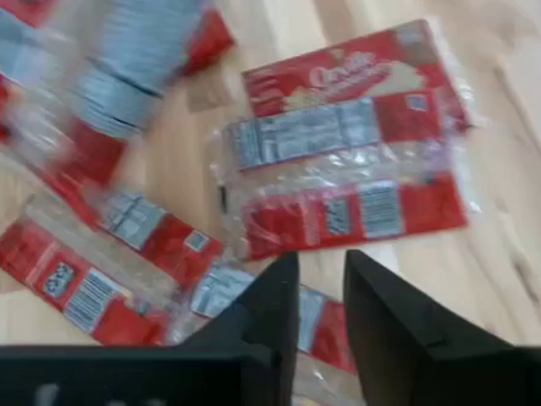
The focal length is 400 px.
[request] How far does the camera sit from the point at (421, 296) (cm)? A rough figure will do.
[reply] Roughly 7 cm from the viewpoint.
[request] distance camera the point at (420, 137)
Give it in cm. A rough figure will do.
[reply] Approximately 29 cm.
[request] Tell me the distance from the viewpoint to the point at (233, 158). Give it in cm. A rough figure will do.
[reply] Estimated at 31 cm.
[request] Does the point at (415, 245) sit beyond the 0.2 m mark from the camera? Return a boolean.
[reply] true
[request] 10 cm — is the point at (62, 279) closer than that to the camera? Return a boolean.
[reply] false
